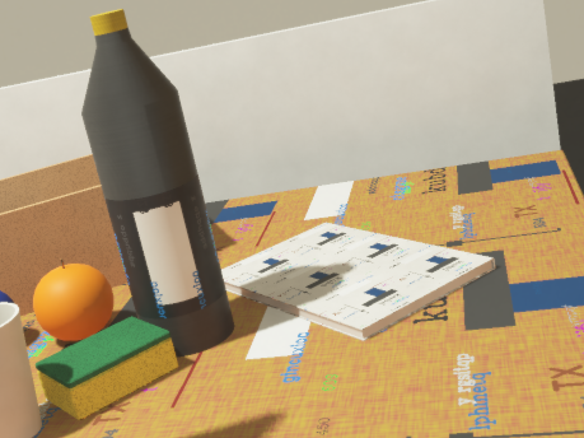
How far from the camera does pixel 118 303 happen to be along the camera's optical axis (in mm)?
961

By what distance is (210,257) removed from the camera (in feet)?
2.63

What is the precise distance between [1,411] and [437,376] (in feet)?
1.13

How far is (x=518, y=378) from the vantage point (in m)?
0.66

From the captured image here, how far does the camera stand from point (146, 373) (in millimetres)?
761

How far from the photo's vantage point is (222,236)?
1.11m

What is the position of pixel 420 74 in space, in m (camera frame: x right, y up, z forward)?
(0.187, 0.212, 1.316)

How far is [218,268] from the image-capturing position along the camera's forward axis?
81.7 cm

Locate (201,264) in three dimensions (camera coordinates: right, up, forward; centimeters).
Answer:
(-8.1, -4.1, 79.2)

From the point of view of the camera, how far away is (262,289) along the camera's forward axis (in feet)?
2.92

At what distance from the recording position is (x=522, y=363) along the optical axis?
0.68 meters

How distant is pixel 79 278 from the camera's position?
85.9 centimetres

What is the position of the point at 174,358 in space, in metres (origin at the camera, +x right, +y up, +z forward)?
(-0.104, -0.124, 0.779)
